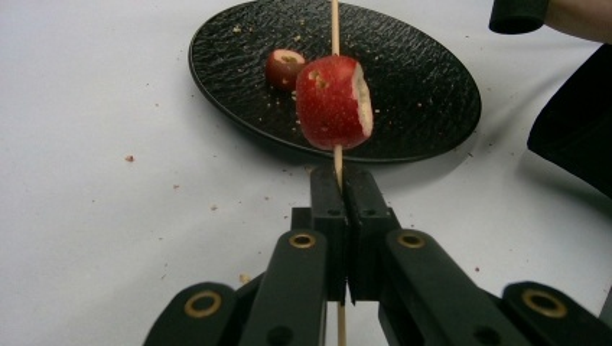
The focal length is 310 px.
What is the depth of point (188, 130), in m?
0.189
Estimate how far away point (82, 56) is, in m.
0.222
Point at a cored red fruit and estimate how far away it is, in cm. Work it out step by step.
Position in the image: (286, 62)
Edges: (274, 87), (292, 50)
Size in the image = √((292 - 274)² + (87 - 50)²) = 41 px
Physical size ≈ 2.9 cm
Depth = focal length · physical size / size in the image = 310 · 2.9 / 41 = 21.9 cm
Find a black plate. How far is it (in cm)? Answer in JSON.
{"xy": [423, 90], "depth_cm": 23.7}
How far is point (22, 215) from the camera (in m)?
0.139
